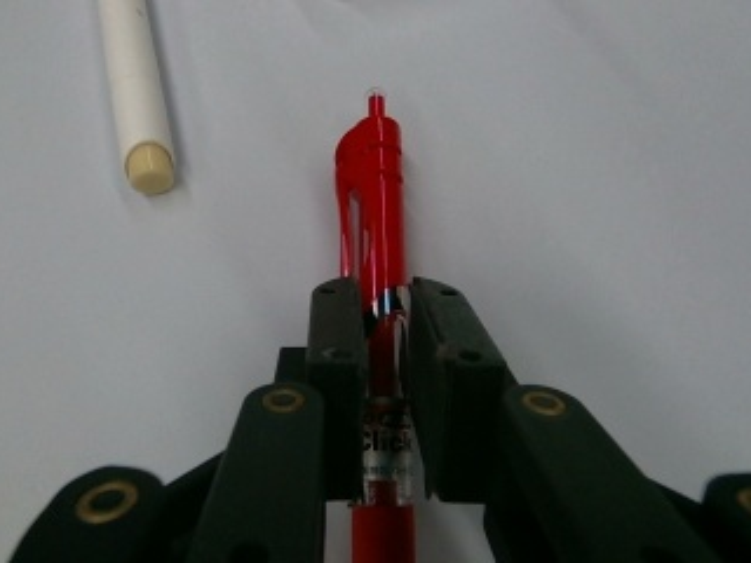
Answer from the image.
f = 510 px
Euclidean distance the red pen at pixel (369, 148) to the marker at pixel (130, 71) (meters): 0.074
nearer item, the red pen vs the small tan eraser: red pen
the small tan eraser width, estimated (meters): 0.010
